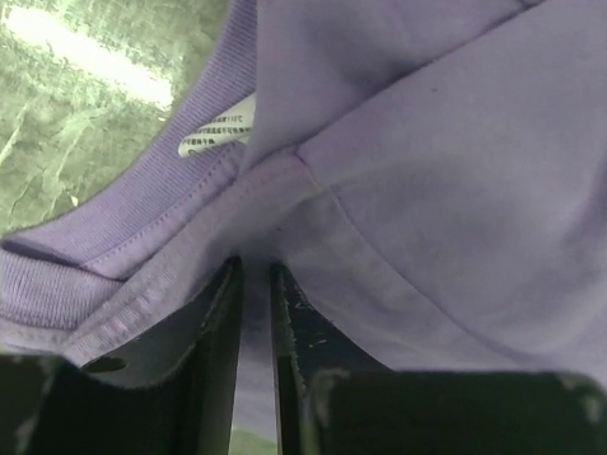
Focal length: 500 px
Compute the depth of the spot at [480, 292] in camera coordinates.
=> ~15.6 centimetres.
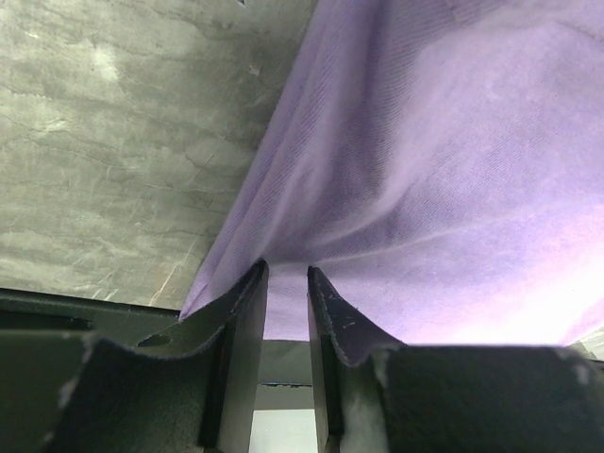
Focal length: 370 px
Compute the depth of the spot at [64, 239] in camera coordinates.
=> ~12.4 centimetres.
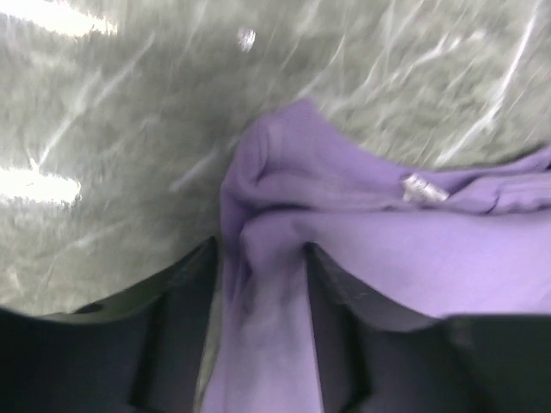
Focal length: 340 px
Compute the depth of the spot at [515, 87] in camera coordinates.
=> ~18.6 centimetres.
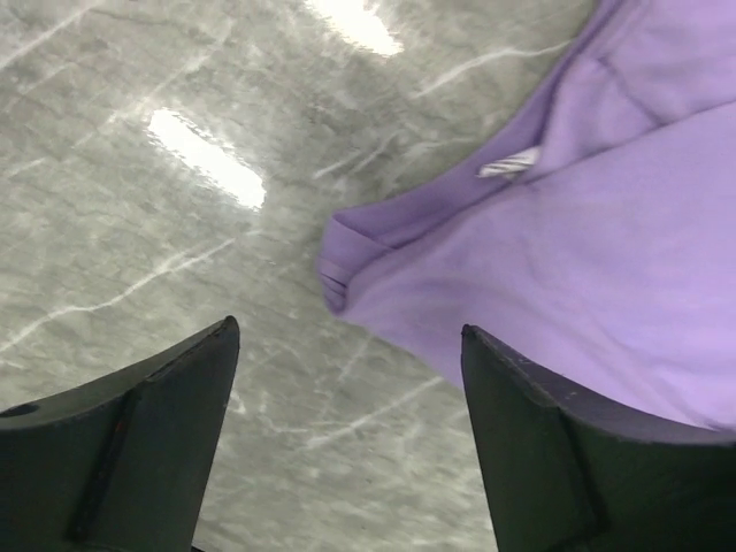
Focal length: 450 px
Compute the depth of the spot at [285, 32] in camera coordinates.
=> ~18.1 centimetres.
